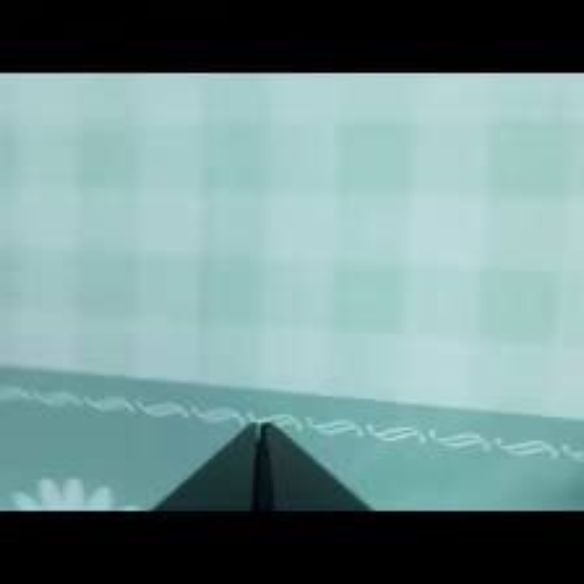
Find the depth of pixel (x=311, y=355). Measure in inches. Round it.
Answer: 14
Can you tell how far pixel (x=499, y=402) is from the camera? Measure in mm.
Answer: 337
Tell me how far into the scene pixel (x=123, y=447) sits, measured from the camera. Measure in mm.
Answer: 384
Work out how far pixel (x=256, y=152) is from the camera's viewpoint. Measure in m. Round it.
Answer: 0.34
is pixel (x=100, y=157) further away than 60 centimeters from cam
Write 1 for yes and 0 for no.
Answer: 0
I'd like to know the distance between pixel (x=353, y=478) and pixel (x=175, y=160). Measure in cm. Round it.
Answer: 22
